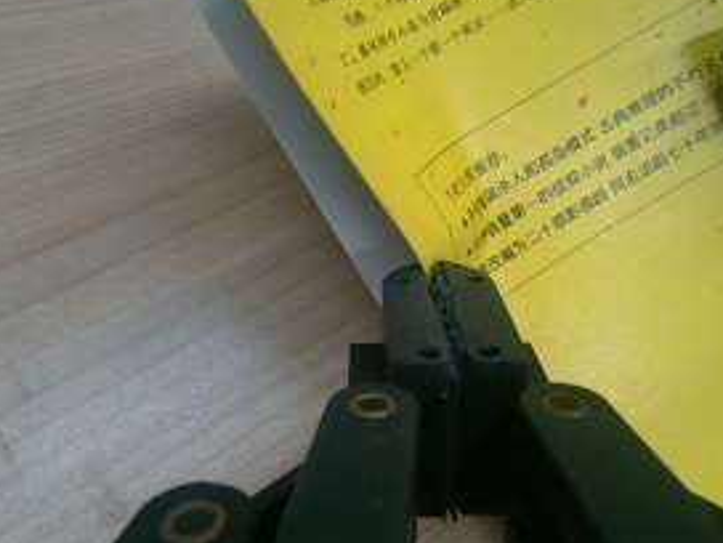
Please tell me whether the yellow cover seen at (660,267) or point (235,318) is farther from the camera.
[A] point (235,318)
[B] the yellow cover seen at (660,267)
A
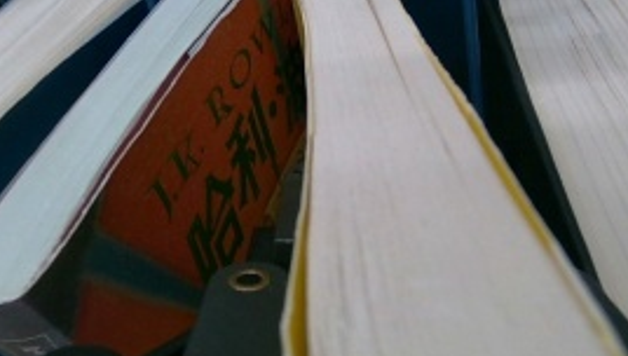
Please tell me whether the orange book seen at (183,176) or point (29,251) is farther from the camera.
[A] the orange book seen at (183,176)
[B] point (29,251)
A
